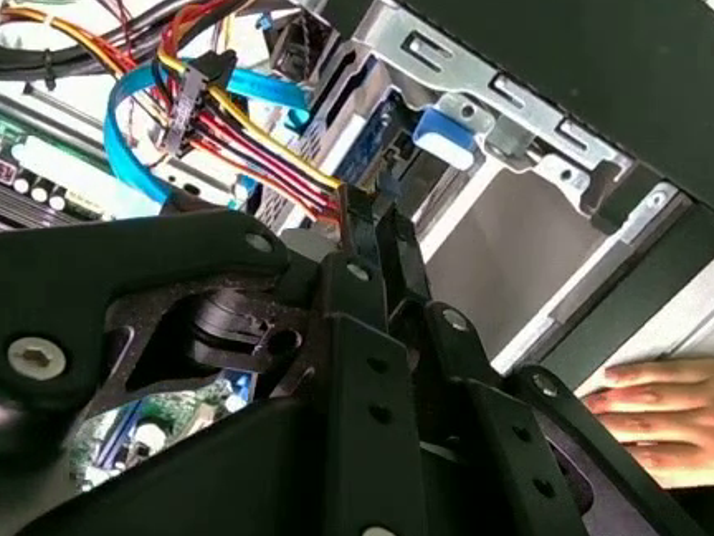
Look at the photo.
From where the camera stands, is the spot at (210,162) or the spot at (561,434) closer? Use a full sentence. Comparing how far the spot at (210,162) and the spot at (561,434) are from the camera, the nearer is the spot at (561,434).
How much is the distance from the spot at (4,184) to the spot at (111,15)? Reply in plain English. Straight-line distance, the spot at (4,184) to the spot at (111,15): 4 inches.
Using depth, how far is the spot at (443,62) from the spot at (561,434)? Use a full sentence. The Euclidean distance from the spot at (443,62) to the spot at (561,434) measures 4 inches.
Is the spot at (68,373) nearer to the camera than the spot at (111,15), or the other way round? Use a full sentence. Of the spot at (111,15) and the spot at (68,373), nearest the camera position is the spot at (68,373).
The spot at (268,497) is how far from the camera? Use a full sentence. In this image, the depth of the spot at (268,497) is roughly 3 inches.
Can you tell how far the spot at (4,184) is from the camera? Use a full sentence. Seen from the camera, the spot at (4,184) lies at a depth of 12 inches.
